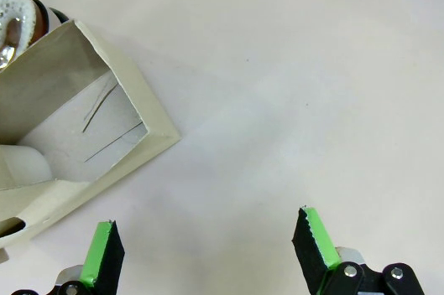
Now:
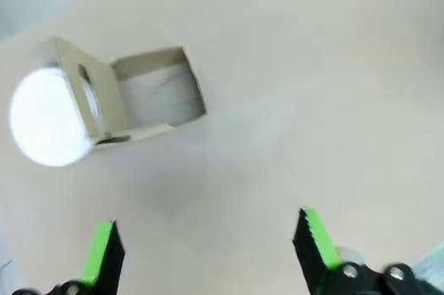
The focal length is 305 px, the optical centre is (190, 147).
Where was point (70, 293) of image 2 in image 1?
on the gripper
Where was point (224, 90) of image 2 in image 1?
[194, 82]
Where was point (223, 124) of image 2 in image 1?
[210, 140]
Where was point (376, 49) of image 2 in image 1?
out of view
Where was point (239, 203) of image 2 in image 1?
[277, 266]
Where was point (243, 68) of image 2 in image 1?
[215, 37]
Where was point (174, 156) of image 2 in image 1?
[143, 217]
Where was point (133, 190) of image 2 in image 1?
hidden
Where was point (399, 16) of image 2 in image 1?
out of view
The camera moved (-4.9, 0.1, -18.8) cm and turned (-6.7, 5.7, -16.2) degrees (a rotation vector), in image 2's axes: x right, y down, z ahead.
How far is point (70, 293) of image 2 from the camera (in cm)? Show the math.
Same point in image 1: it moves with the camera, so can't triangulate
Estimated depth ≈ 8.7 cm
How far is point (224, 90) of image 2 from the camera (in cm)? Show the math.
Same point in image 1: (194, 82)
Lens distortion: small
With the camera's turn undone = (194, 82) rotated by (6.7, -5.7, 16.2) degrees = (187, 44)
Shift in y = 44 - 90 = -46 px
Pixels from centre = 44 - 147 = -103 px
Depth = (focal length * move down - pixels from centre * move ahead) / shift = (305 * 0.1 - (-103) * (-18.8)) / (-46) = (30.5 - 1936.4) / (-46) = -1905.9 / (-46) = 41.4 cm
